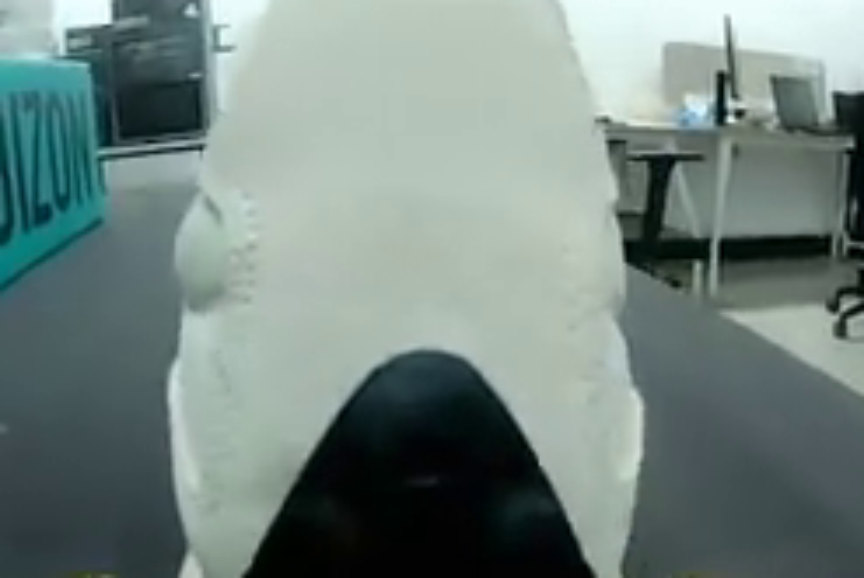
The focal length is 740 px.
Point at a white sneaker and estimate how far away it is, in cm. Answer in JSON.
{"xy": [407, 152], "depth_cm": 8.1}
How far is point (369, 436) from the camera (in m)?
0.077
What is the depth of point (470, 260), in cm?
8.2
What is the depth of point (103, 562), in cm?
16.8
